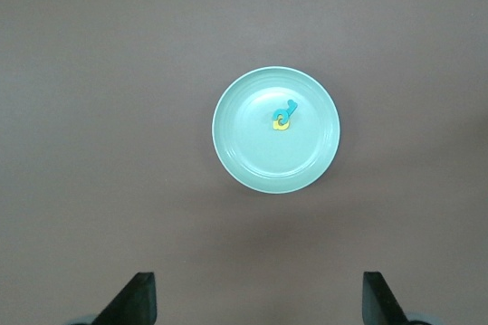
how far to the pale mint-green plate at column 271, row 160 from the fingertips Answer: 15.9 in
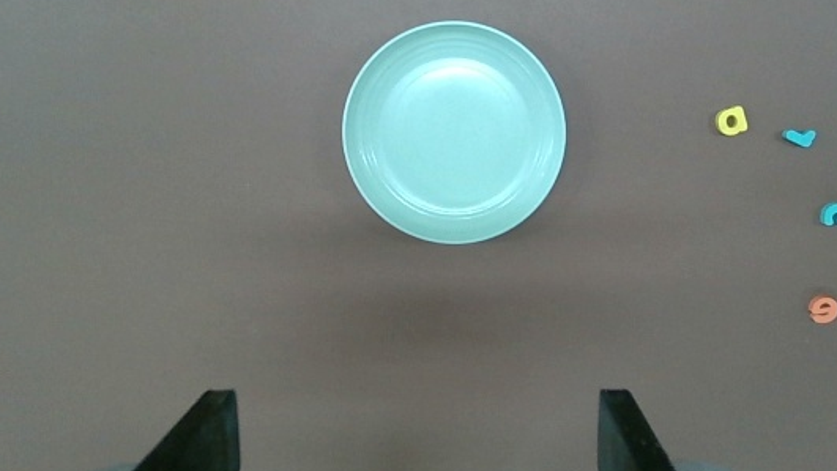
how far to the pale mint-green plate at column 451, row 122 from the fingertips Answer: 15.9 in
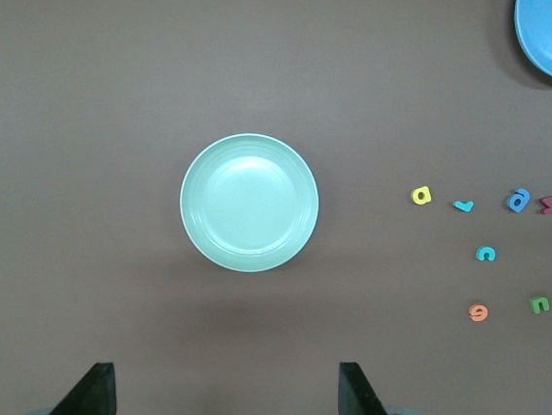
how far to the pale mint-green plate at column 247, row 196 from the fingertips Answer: 15.9 in
